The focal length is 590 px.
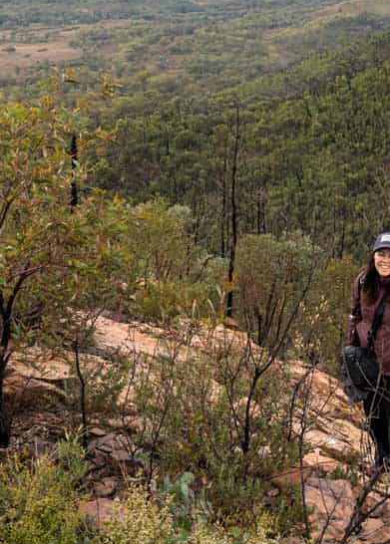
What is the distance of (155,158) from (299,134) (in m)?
17.1

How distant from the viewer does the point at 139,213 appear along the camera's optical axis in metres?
4.14

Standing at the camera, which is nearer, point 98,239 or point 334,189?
point 98,239

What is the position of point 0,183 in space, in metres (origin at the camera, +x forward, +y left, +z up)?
(4.01, 1.29, 0.59)

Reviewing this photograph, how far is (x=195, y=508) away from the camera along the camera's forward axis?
10.1 feet

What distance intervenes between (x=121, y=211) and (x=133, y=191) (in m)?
61.9

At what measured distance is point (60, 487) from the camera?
279cm

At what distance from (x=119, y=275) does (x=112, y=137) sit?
39.6 inches

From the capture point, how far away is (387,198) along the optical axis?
8.26m

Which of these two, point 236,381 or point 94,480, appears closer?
point 94,480

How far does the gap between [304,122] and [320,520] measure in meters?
70.3

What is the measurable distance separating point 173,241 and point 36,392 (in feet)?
35.8

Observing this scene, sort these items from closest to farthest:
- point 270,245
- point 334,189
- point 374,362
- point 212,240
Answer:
point 374,362, point 270,245, point 212,240, point 334,189

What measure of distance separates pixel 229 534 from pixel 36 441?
180 cm

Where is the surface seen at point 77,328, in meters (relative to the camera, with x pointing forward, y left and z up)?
(4.14, 0.82, -0.39)

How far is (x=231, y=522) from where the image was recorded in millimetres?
2983

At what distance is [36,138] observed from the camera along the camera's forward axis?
4029 millimetres

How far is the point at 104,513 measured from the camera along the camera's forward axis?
3332 millimetres

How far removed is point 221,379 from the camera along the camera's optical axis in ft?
14.0

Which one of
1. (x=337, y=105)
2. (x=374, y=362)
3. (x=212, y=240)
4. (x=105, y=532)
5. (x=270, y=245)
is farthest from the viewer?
(x=337, y=105)

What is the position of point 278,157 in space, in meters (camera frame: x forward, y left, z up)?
(64.77, -9.26, 12.56)

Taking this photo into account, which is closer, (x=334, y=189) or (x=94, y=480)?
(x=94, y=480)

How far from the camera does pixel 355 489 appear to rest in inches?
162
